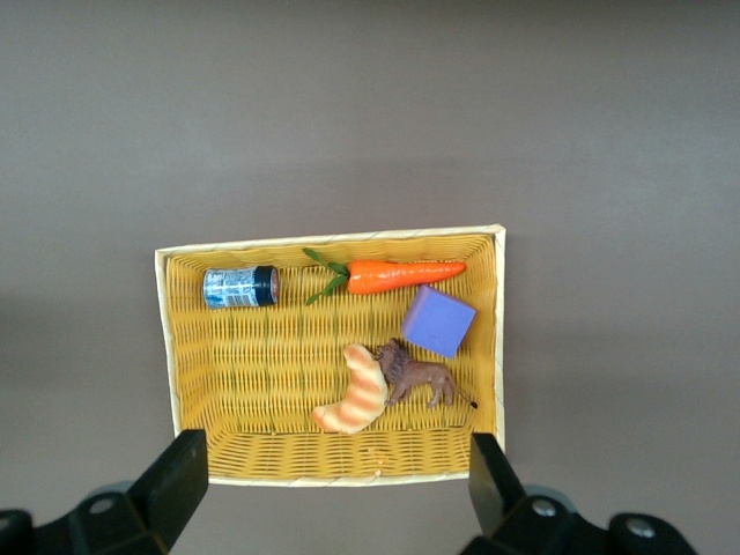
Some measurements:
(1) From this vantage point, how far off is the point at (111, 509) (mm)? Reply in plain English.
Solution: Close to 103 millimeters.
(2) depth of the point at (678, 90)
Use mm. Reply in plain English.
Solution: The camera is 525 millimeters from the point at (678, 90).
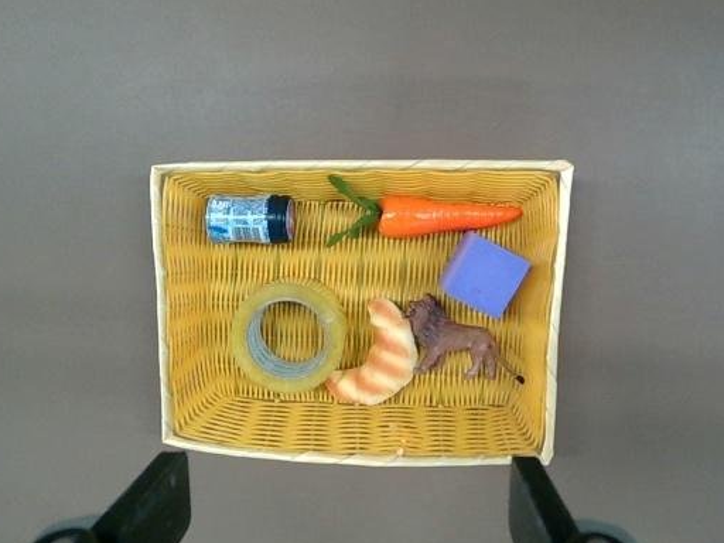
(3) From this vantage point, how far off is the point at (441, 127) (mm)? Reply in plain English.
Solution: Close to 551 millimeters.
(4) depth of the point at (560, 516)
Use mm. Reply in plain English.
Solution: The camera is 114 millimeters from the point at (560, 516).
